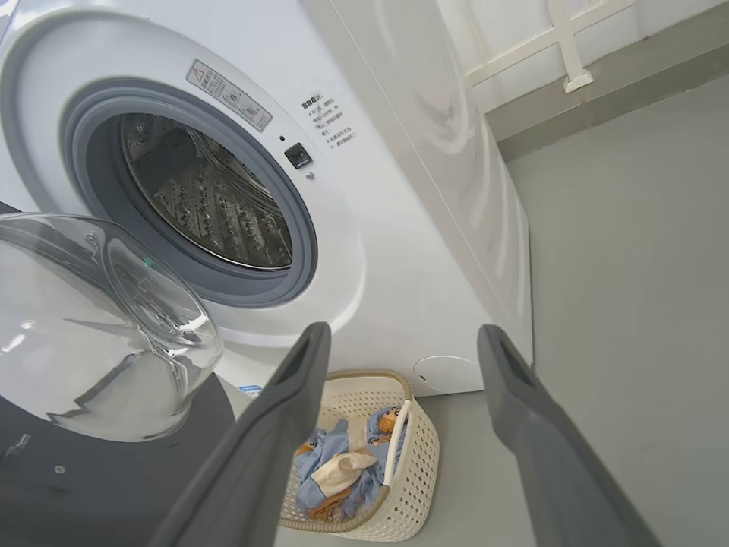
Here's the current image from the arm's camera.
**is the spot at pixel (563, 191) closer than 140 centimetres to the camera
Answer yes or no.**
yes

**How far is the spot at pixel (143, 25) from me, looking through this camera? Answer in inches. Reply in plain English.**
Measured from the camera, the spot at pixel (143, 25) is 12 inches away.

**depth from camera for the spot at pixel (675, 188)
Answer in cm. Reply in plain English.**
Along the camera's viewing axis, the spot at pixel (675, 188) is 62 centimetres out.

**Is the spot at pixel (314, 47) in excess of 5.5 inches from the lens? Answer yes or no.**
yes

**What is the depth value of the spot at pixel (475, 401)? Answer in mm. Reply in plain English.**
The distance from the camera to the spot at pixel (475, 401) is 574 millimetres.

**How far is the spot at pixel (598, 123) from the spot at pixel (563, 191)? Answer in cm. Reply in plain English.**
A string stretched from the spot at pixel (598, 123) to the spot at pixel (563, 191) would measure 22 centimetres.

